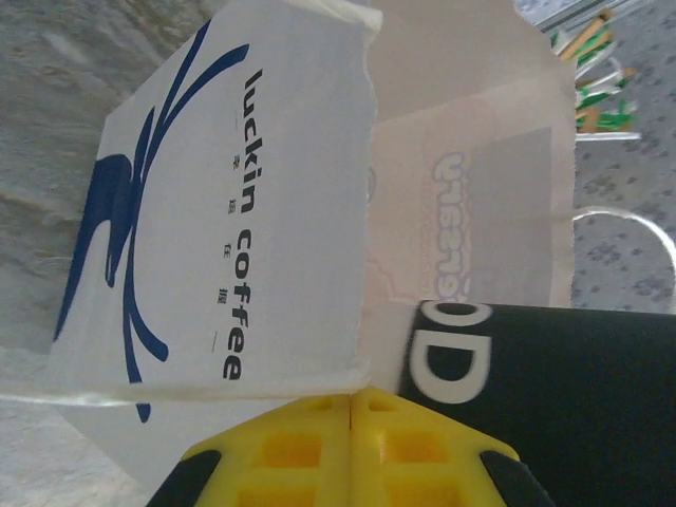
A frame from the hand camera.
How far does the spot at pixel (467,461) lie from the point of view of this shot? I need it in inches. A rough figure will do.
Roughly 2 in from the viewpoint.
In this picture, how far from the camera is the spot at pixel (273,55)? I need it in inches. A rough figure will do.
Somewhere near 5 in.
Let me check the distance from the spot at pixel (652,41) to the spot at pixel (226,213). I need it in inches. A rough figure will do.
roughly 32 in
Estimate the distance that separates the spot at pixel (238,113) and the spot at pixel (274,129). I need it in inches. A rough figure will do.
It comes to 1 in.
Camera distance of the spot at pixel (226,213)? I need it in inches. A rough figure will do.
I'd estimate 5 in.
Depth comparison between the spot at pixel (274,129) and the spot at pixel (238,113): which is farther?
The spot at pixel (238,113) is further away.
